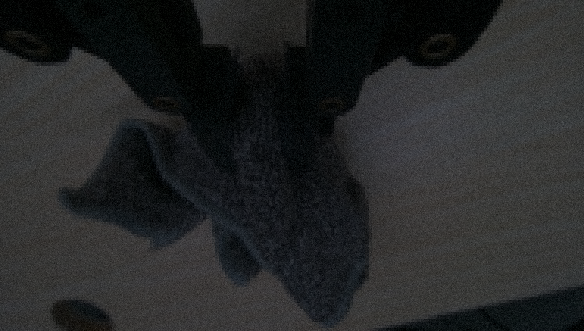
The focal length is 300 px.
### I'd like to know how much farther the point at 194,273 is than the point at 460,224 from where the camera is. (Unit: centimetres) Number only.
3.0

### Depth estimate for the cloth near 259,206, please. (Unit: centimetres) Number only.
9.1

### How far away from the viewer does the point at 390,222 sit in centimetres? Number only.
18.4

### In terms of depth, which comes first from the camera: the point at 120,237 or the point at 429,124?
point at 429,124

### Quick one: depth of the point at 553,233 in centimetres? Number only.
18.2

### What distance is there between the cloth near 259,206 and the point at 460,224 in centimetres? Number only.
14.7

